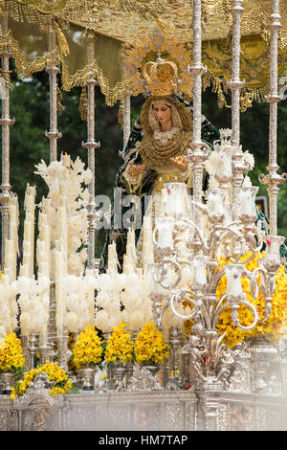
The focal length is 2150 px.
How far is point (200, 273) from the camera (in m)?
12.648
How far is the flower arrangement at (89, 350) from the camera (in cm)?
1349.2
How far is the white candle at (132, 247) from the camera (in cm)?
1411.7
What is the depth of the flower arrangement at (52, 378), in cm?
1316.4
